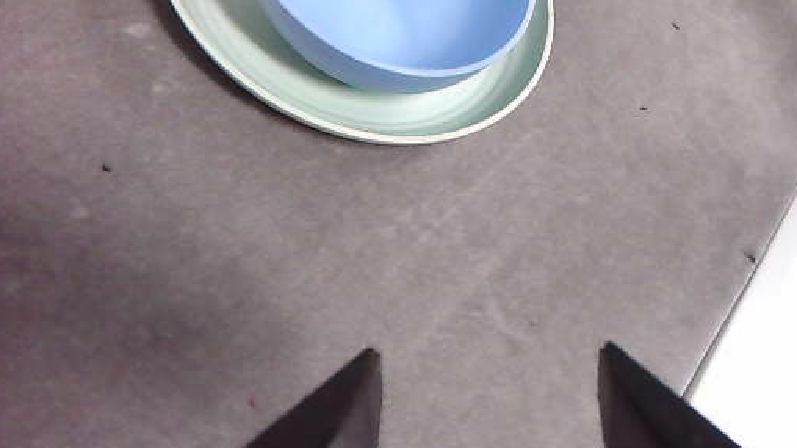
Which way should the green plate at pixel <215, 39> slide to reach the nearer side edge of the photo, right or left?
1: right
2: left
2
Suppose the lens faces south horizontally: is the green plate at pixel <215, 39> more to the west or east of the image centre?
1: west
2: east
2
